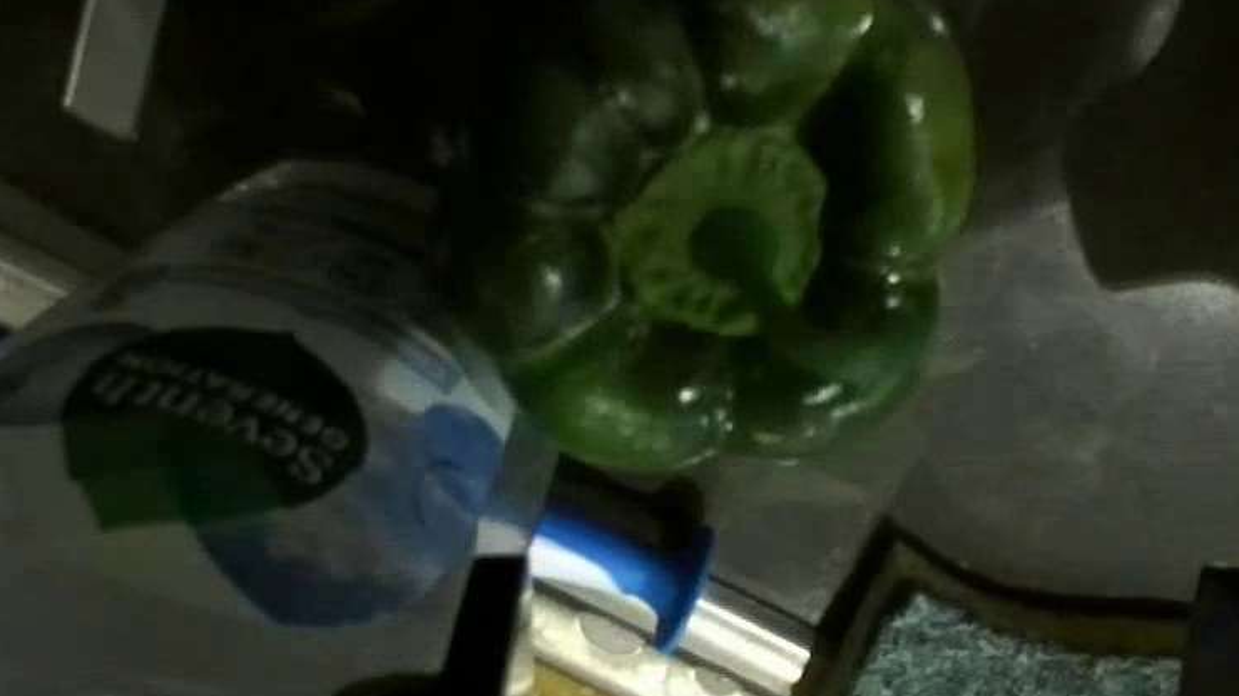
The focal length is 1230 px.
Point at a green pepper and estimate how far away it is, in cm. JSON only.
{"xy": [716, 181], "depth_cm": 16.6}
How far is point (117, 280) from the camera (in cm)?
19.5
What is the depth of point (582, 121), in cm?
15.9
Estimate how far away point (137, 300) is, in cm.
18.4
